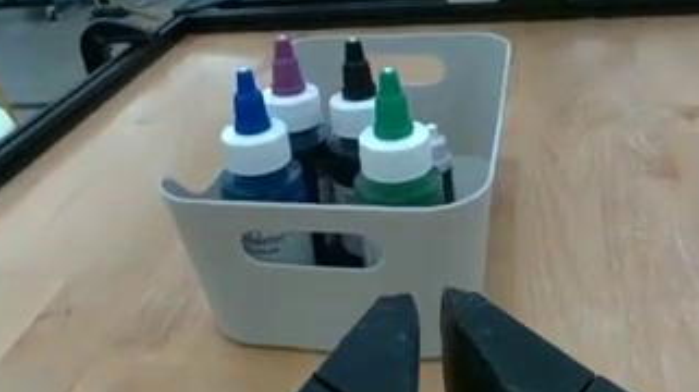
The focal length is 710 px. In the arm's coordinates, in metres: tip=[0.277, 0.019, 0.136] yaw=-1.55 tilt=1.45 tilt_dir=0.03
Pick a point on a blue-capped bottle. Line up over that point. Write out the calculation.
Blue-capped bottle: at (247, 147)
Going straight down, the gripper lands: below the image
Gap right in the image ≈ -0.057 m
Gap up in the image ≈ 0.164 m
Image right, in the arm's axes = (cos(yaw), sin(yaw)) = (cos(-1.55), sin(-1.55)) = (0.021, -1.000)
Image up, in the arm's axes = (-sin(yaw), cos(yaw)) = (1.000, 0.021)
Move = gap right * image right + gap up * image up = -0.057 * (0.021, -1.000) + 0.164 * (1.000, 0.021) = (0.163, 0.060) m
New position = tip + move = (0.277, 0.019) + (0.163, 0.060) = (0.440, 0.079) m
Length of the move = sqrt(0.163^2 + 0.060^2) = 0.174 m
Lined up before moving (within 0.02 m)? 0.174 >= 0.02, so no
